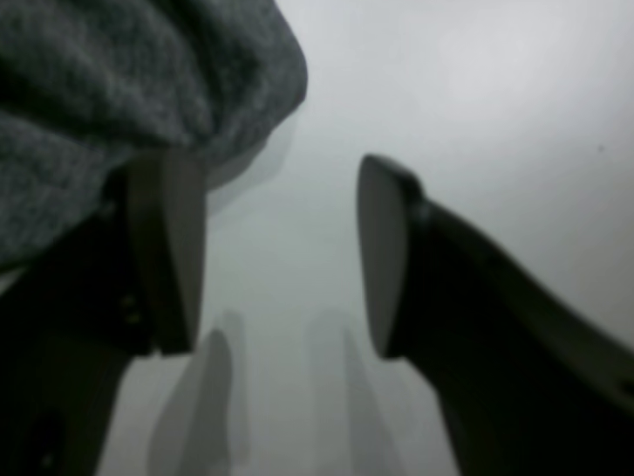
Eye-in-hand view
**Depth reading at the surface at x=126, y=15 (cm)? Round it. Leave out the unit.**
14

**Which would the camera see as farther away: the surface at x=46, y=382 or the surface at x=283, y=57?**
surface at x=283, y=57

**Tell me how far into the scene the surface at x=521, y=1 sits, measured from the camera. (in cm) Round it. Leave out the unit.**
23

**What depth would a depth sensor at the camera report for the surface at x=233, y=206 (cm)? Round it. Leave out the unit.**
17

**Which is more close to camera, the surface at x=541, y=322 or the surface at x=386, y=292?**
surface at x=541, y=322

